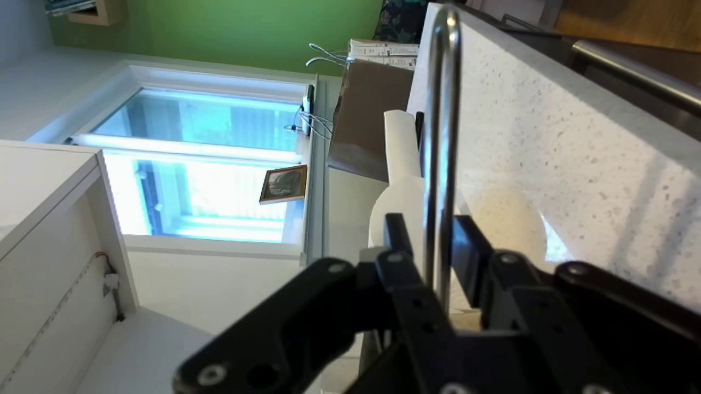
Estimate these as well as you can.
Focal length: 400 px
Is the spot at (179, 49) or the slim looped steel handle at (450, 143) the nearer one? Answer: slim looped steel handle at (450, 143)
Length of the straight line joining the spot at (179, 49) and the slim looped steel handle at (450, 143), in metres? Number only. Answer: 2.37
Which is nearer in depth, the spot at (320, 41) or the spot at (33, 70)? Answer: spot at (33, 70)
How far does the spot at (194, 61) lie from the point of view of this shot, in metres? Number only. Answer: 2.19
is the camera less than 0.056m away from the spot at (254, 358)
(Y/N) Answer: N
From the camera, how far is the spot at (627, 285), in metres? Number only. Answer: 0.11
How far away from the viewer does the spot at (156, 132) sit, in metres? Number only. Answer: 2.03
